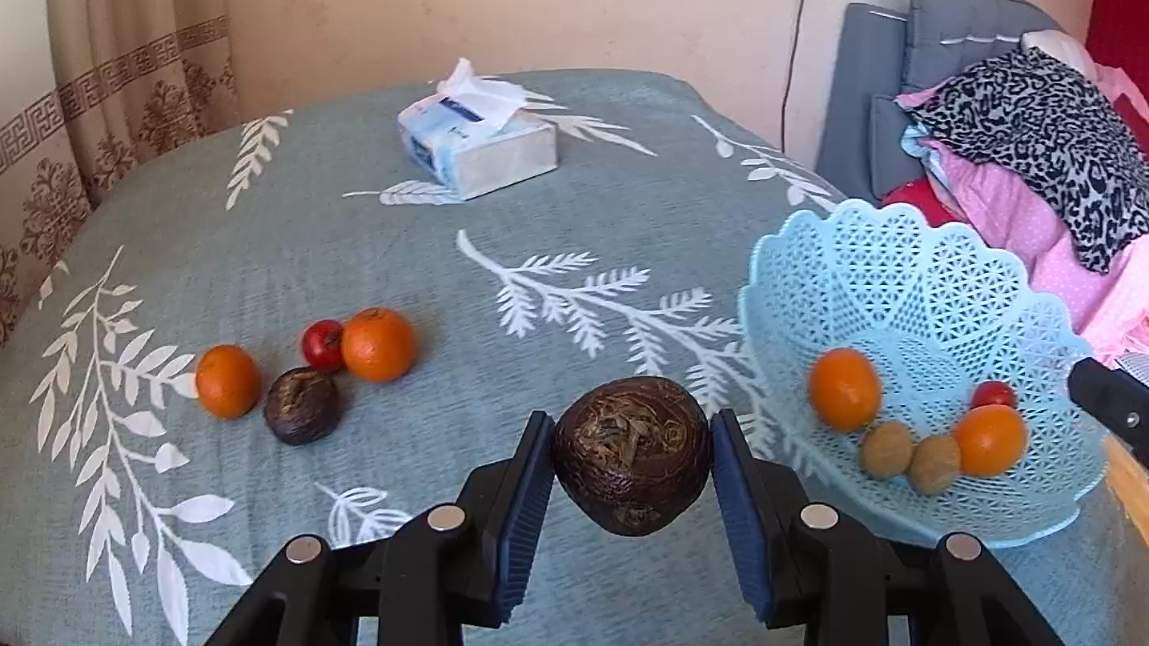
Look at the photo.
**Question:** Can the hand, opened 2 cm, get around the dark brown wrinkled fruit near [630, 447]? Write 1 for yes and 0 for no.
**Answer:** 0

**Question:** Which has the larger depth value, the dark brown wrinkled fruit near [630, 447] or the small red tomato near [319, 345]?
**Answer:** The small red tomato is the farther one.

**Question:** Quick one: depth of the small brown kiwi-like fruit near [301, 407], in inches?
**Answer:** The small brown kiwi-like fruit near [301, 407] sits about 7.2 in away.

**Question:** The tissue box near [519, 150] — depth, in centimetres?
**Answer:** Close to 36.3 cm.

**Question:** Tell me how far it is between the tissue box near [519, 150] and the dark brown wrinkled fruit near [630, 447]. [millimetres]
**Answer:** That's roughly 308 mm.

